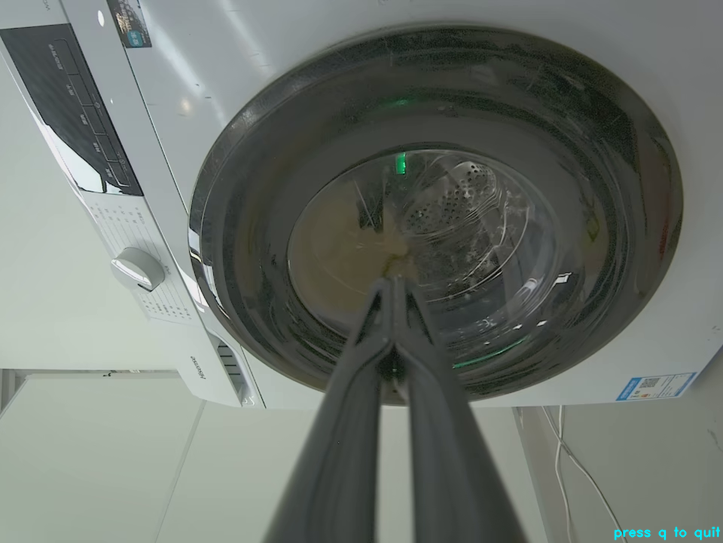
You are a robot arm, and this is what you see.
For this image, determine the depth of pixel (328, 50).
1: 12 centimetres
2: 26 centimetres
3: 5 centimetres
2
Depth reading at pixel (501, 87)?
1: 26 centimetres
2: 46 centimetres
1
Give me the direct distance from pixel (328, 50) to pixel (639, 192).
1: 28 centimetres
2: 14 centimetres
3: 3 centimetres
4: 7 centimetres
1
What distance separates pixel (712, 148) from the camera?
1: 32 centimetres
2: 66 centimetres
1
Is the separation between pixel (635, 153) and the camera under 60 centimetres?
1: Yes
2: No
1
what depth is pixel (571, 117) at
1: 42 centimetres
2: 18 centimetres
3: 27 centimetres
3
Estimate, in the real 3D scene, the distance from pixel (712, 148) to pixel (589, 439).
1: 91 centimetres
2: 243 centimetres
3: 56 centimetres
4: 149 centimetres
1
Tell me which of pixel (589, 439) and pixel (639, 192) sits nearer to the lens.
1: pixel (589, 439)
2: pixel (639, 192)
2
